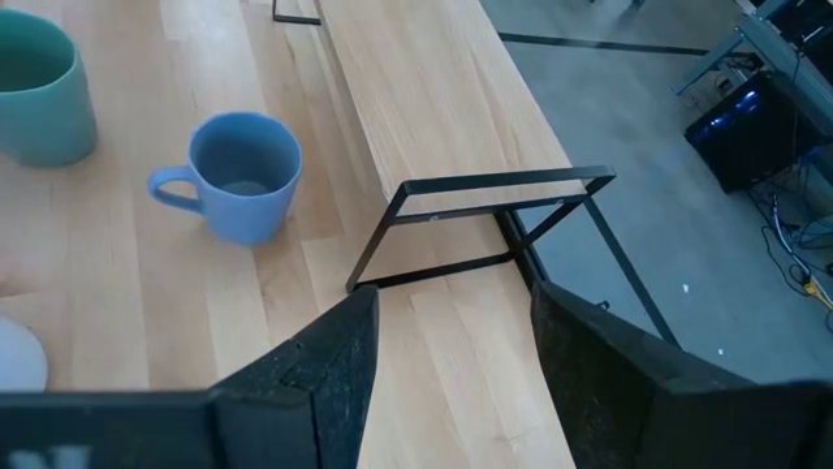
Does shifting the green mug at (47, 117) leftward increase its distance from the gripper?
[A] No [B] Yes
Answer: B
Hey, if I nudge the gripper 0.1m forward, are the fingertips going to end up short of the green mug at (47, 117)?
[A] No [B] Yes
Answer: B
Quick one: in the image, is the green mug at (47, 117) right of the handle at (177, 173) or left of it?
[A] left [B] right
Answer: A
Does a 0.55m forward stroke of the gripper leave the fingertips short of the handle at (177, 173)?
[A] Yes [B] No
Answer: B
